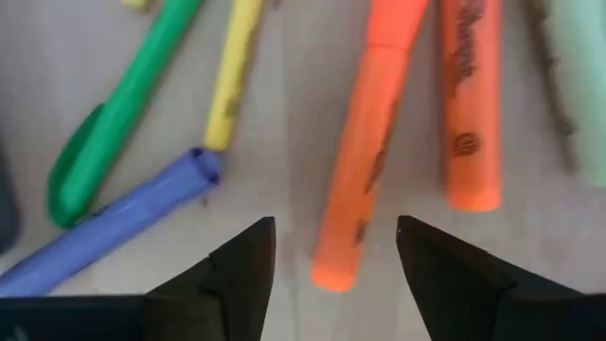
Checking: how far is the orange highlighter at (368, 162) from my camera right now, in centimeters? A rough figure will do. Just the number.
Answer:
12
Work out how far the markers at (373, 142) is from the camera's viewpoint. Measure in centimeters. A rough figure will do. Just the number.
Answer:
11
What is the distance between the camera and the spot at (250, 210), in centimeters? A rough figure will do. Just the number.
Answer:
14
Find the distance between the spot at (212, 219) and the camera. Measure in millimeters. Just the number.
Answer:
139
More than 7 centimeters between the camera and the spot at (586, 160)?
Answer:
Yep.
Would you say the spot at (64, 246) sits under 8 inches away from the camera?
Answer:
Yep.
